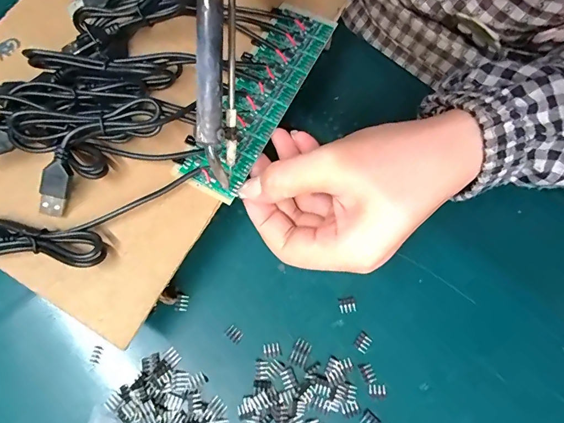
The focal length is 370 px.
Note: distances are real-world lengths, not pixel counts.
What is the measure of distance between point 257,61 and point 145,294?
15.7 centimetres

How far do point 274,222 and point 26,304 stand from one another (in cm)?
16.7

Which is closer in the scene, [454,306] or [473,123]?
[473,123]

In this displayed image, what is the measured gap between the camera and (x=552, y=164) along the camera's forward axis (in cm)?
19.7

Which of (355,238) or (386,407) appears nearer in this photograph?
(355,238)

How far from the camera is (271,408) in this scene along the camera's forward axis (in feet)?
0.708

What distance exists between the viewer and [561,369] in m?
0.238

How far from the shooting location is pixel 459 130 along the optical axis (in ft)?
0.585

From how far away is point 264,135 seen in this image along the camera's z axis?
0.222 m

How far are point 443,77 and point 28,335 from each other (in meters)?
0.366

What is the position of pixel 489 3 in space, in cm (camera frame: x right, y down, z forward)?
(14.0, -14.1, 24.7)

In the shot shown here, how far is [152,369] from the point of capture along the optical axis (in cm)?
22.2

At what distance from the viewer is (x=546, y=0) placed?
218 millimetres

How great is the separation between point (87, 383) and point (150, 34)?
8.69 inches

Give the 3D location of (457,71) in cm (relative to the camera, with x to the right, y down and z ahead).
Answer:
(14.9, -12.0, 31.6)

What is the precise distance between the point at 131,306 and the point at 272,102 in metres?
0.142

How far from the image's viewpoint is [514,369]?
23.1 cm

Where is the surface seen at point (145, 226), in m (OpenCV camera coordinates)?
(-0.078, 0.008, 0.211)

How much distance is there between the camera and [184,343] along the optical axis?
8.92 inches
